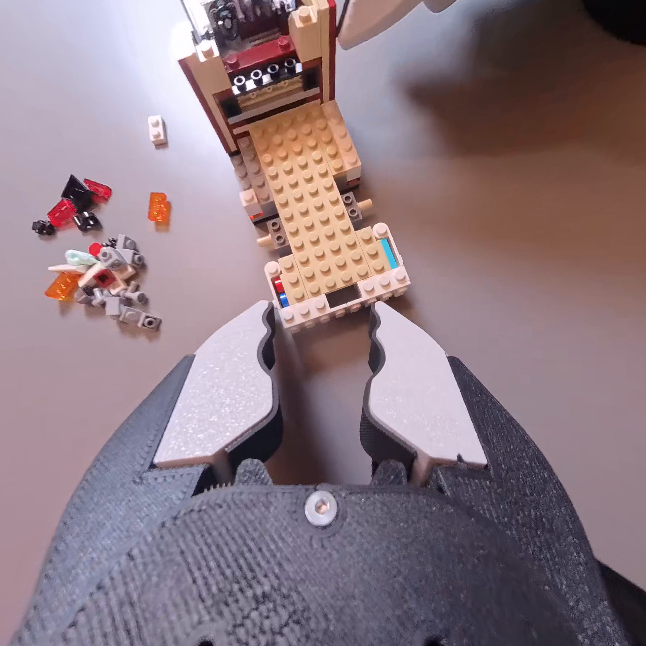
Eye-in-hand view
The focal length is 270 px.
closer to camera (the point at (x=143, y=196) vs the point at (x=330, y=471)):
point at (x=330, y=471)
the point at (x=251, y=416) vs the point at (x=610, y=124) closest:
point at (x=251, y=416)
farther from viewpoint the point at (x=118, y=244) vs the point at (x=81, y=11):
point at (x=81, y=11)
camera range to the point at (x=28, y=173) (inches):
7
the point at (x=118, y=244)–the point at (x=81, y=11) distance (inches):
7
